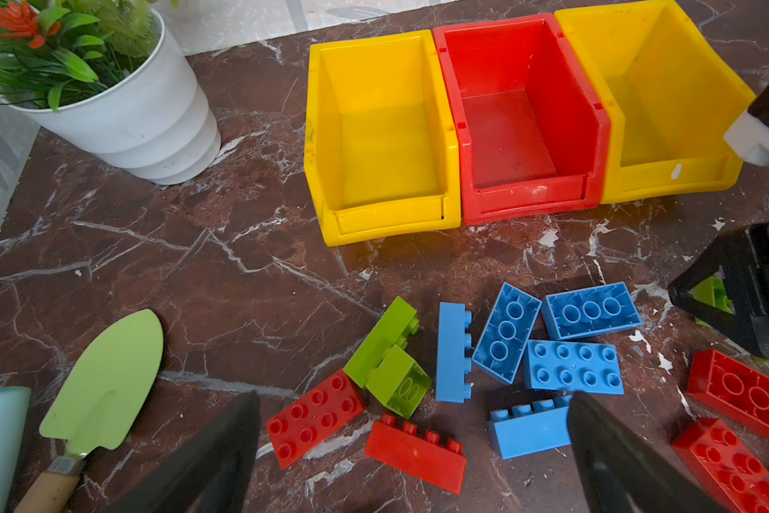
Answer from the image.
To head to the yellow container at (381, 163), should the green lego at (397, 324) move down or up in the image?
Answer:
up
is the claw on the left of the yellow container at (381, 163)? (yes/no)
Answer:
no
